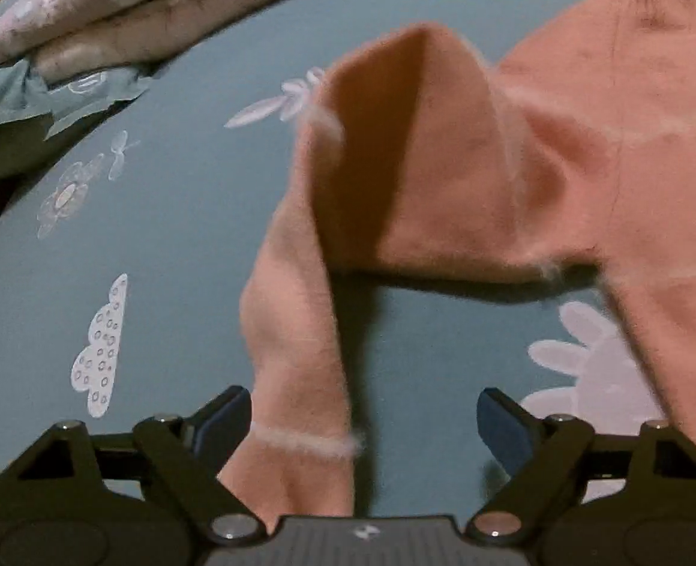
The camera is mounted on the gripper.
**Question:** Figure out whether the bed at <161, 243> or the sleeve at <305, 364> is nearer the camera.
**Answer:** The sleeve, by the look of it.

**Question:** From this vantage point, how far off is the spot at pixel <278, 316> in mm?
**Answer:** 195 mm from the camera.

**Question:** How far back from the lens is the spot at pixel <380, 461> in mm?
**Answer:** Its depth is about 199 mm.

